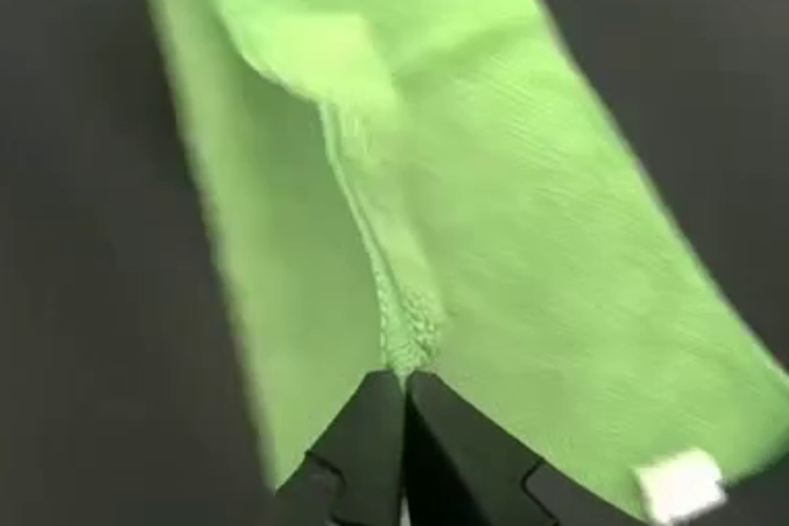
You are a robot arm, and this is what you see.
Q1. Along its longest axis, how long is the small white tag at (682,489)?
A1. 2.8 cm.

